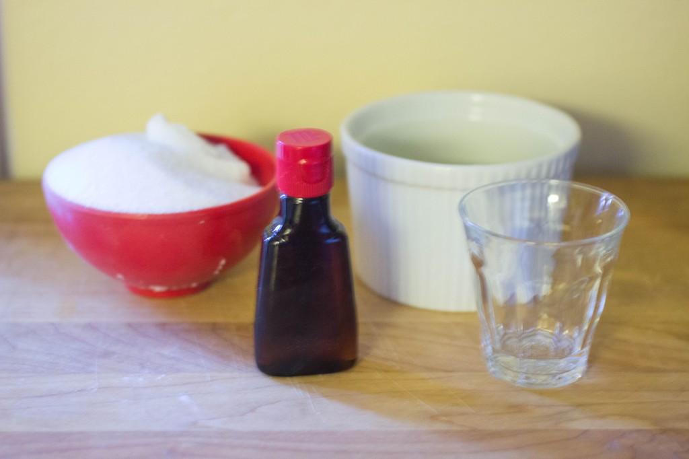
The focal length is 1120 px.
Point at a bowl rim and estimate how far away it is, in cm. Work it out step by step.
Position in the image: (447, 166)
Edge pixels: (342, 137), (579, 126)
Span in pixels = sqrt((579 - 342)**2 + (137 - 126)**2) = 237 px
Physical span ~ 10.8 cm
Distance from the camera = focal length * physical span / span in pixels = 1120 * 10.8 / 237 = 51.0 cm
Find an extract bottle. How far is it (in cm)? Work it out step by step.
Position in the image: (304, 267)
Edge pixels: (304, 129), (304, 373)
Span in pixels = 373 - 129 = 244 px
Physical span ~ 9.5 cm
Distance from the camera = focal length * physical span / span in pixels = 1120 * 9.5 / 244 = 43.6 cm
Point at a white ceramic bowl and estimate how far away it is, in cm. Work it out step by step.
Position in the image: (434, 182)
Edge pixels: (357, 273), (519, 97)
Span in pixels = sqrt((519 - 357)**2 + (273 - 97)**2) = 239 px
Physical span ~ 10.7 cm
Distance from the camera = focal length * physical span / span in pixels = 1120 * 10.7 / 239 = 50.1 cm
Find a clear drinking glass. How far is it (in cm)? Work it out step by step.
Position in the image: (540, 275)
Edge pixels: (534, 386), (546, 180)
Span in pixels = sqrt((546 - 534)**2 + (386 - 180)**2) = 206 px
Physical span ~ 8.4 cm
Distance from the camera = focal length * physical span / span in pixels = 1120 * 8.4 / 206 = 45.7 cm
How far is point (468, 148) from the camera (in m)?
0.56
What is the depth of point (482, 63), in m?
0.60
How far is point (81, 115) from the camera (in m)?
0.61
